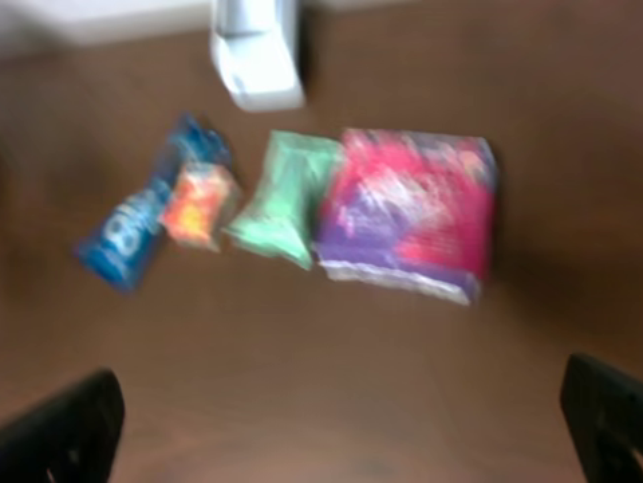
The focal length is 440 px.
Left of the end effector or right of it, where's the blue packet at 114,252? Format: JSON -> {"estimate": "left"}
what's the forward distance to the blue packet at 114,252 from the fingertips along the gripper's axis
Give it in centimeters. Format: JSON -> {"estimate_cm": 31.4}
